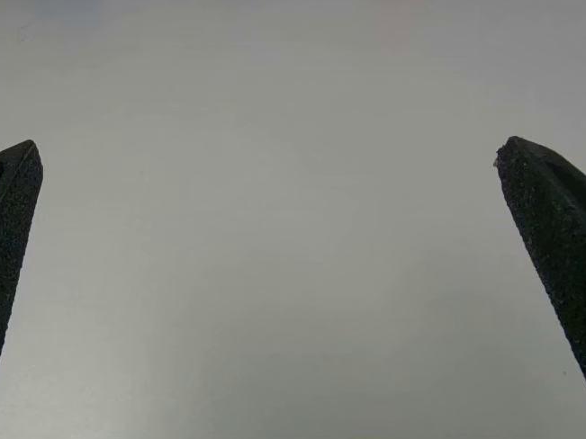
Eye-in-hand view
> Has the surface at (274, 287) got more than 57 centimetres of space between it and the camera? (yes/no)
No.
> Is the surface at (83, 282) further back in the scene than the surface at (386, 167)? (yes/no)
No.
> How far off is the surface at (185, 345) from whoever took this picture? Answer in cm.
23.7
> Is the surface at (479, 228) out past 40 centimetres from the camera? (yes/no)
No.
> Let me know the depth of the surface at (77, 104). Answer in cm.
34.5
